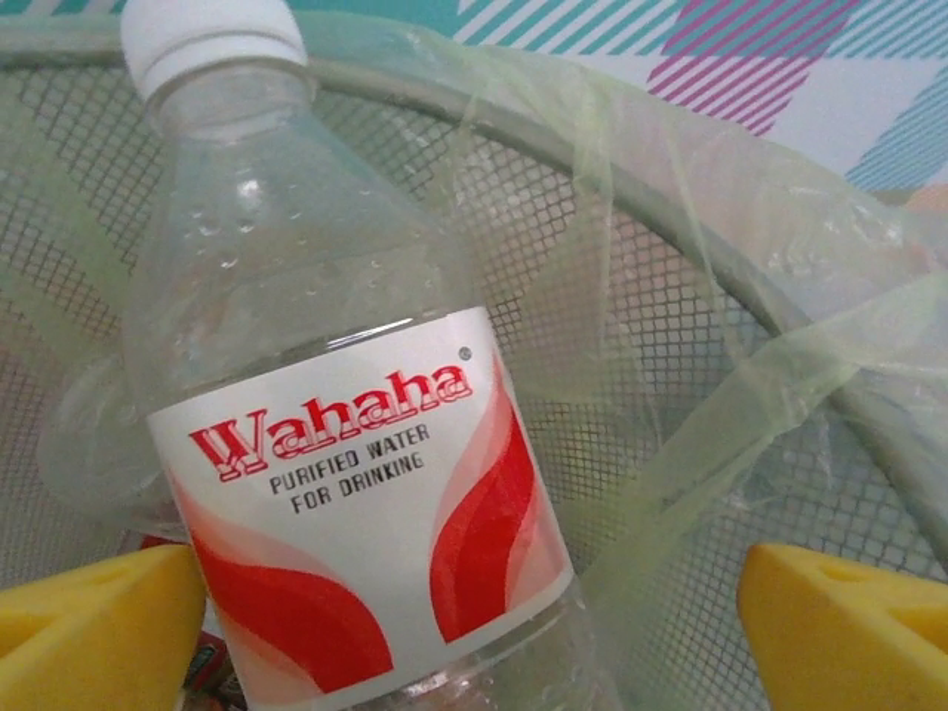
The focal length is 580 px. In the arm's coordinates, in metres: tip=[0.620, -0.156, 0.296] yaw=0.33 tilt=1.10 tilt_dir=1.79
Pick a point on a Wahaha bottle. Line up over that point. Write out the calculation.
Wahaha bottle: pixel (356, 491)
Spot straight below the gripper: (470, 577)
Gap right in the picture ≈ -0.019 m
Gap up in the picture ≈ 0.009 m
Picture right, in the arm's axes = (cos(yaw), sin(yaw)) = (cos(0.33), sin(0.33)) = (0.946, 0.324)
Picture up, in the arm's axes = (-sin(yaw), cos(yaw)) = (-0.324, 0.946)
Move = gap right * picture right + gap up * picture up = -0.019 * (0.946, 0.324) + 0.009 * (-0.324, 0.946) = (-0.021, 0.002) m
Goal = tip + move = (0.620, -0.156) + (-0.021, 0.002) = (0.599, -0.154) m
Distance to move = sqrt((-0.021)^2 + 0.002^2) = 0.021 m
Lined up to begin with (within 0.02 m)? 0.021 >= 0.02, so no
